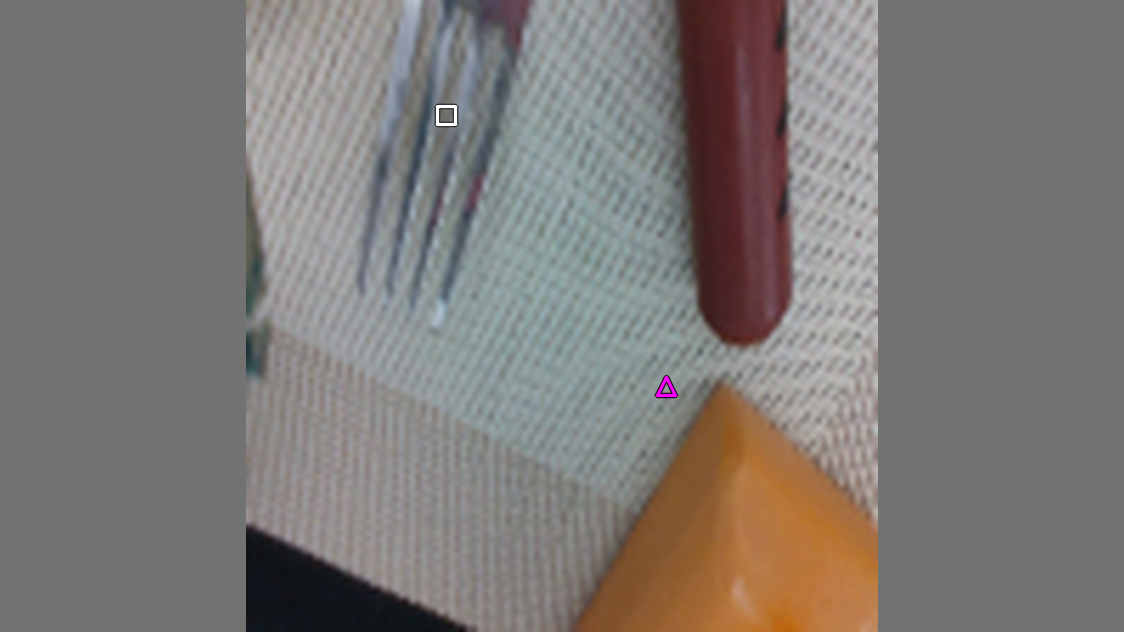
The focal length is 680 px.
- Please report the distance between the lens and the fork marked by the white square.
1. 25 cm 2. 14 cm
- 2
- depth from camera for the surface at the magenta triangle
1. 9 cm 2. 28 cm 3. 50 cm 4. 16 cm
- 4
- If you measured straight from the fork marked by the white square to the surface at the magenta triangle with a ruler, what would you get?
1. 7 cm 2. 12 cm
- 1
